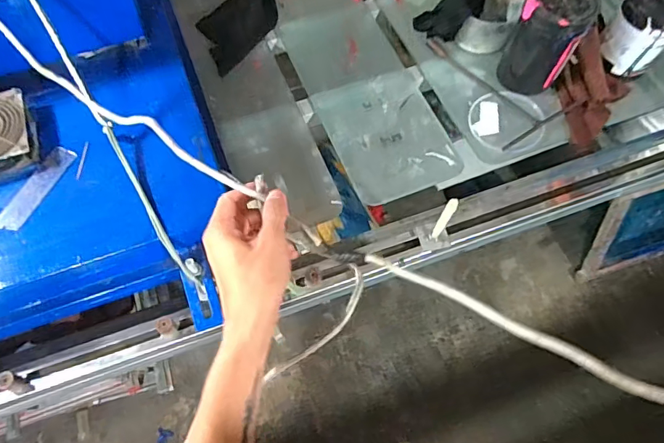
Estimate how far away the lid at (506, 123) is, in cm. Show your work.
Opposite edges: (467, 116), (546, 116)
Physical size ≈ 14.3 cm
Apparent size = 546 − 467 = 79 px
Focal length ≈ 480 px
Distance = focal length × physical size / apparent size = 480 × 14.3 / 79 = 86.9 cm
